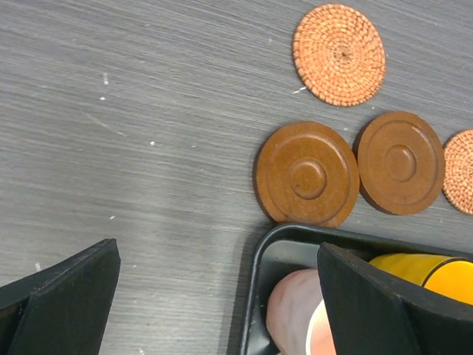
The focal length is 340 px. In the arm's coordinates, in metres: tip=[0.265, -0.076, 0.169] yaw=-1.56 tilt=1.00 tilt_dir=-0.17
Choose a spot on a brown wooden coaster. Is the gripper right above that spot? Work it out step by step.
Brown wooden coaster: pixel (400, 153)
Where the gripper would land: (171, 243)
Gap right in the image ≈ 0.236 m
Gap up in the image ≈ 0.096 m
Image right, in the arm's axes = (cos(yaw), sin(yaw)) = (cos(-1.56), sin(-1.56)) = (0.011, -1.000)
Image up, in the arm's axes = (-sin(yaw), cos(yaw)) = (1.000, 0.011)
Move = gap right × image right + gap up × image up = 0.236 × (0.011, -1.000) + 0.096 × (1.000, 0.011) = (0.099, -0.235) m
Target = tip + move = (0.265, -0.076) + (0.099, -0.235) = (0.364, -0.311) m
Distance to move = √(0.099² + (-0.235)²) = 0.255 m
Lined up (within 0.02 m)? 0.255 ≥ 0.02, so no
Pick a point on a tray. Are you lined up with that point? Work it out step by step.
Tray: pixel (287, 250)
Where the gripper would land: (171, 243)
Gap right in the image ≈ 0.109 m
Gap up in the image ≈ -0.006 m
Image right, in the arm's axes = (cos(yaw), sin(yaw)) = (cos(-1.56), sin(-1.56)) = (0.011, -1.000)
Image up, in the arm's axes = (-sin(yaw), cos(yaw)) = (1.000, 0.011)
Move = gap right × image right + gap up × image up = 0.109 × (0.011, -1.000) + (-0.006) × (1.000, 0.011) = (-0.005, -0.109) m
Target = tip + move = (0.265, -0.076) + (-0.005, -0.109) = (0.260, -0.185) m
Distance to move = √((-0.005)² + (-0.109)²) = 0.109 m
Lined up (within 0.02 m)? 0.109 ≥ 0.02, so no
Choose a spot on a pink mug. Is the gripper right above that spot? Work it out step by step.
Pink mug: pixel (298, 326)
Where the gripper would land: (171, 243)
Gap right in the image ≈ 0.082 m
Gap up in the image ≈ -0.059 m
Image right, in the arm's axes = (cos(yaw), sin(yaw)) = (cos(-1.56), sin(-1.56)) = (0.011, -1.000)
Image up, in the arm's axes = (-sin(yaw), cos(yaw)) = (1.000, 0.011)
Move = gap right × image right + gap up × image up = 0.082 × (0.011, -1.000) + (-0.059) × (1.000, 0.011) = (-0.058, -0.083) m
Target = tip + move = (0.265, -0.076) + (-0.058, -0.083) = (0.207, -0.159) m
Distance to move = √((-0.058)² + (-0.083)²) = 0.101 m
Lined up (within 0.02 m)? 0.101 ≥ 0.02, so no
